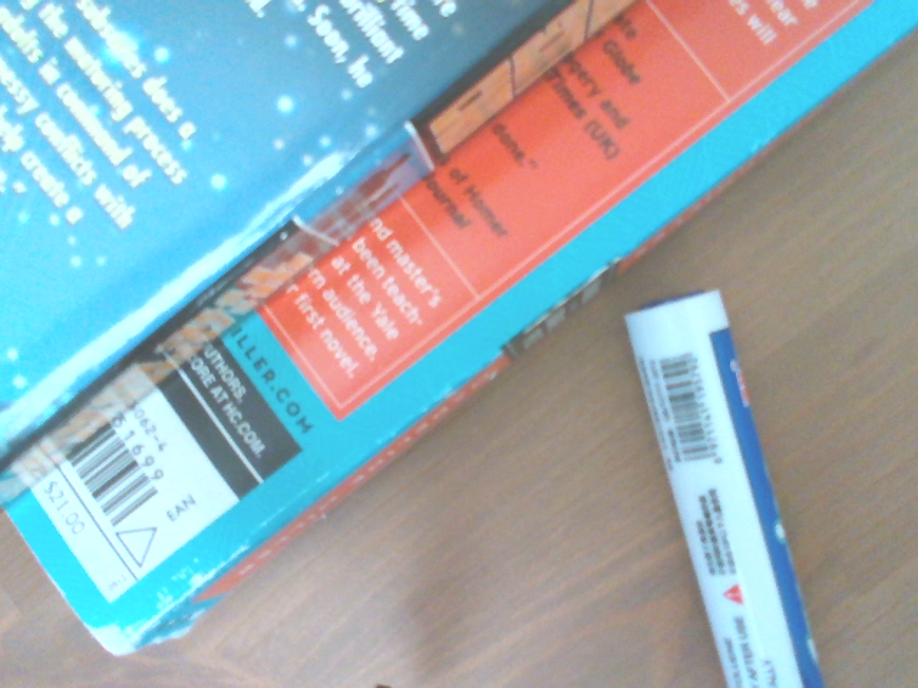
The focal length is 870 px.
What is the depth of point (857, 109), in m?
0.162
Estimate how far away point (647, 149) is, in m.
0.134
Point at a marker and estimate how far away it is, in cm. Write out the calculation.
Location: (690, 371)
Endpoints: (679, 511), (770, 486)
Apparent size = √((770 − 679)² + (511 − 486)²) = 94 px
Actual size ≈ 1.6 cm
Distance from the camera = focal length × actual size ÷ apparent size = 870 × 1.6 ÷ 94 = 14.8 cm
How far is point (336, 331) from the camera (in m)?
0.137
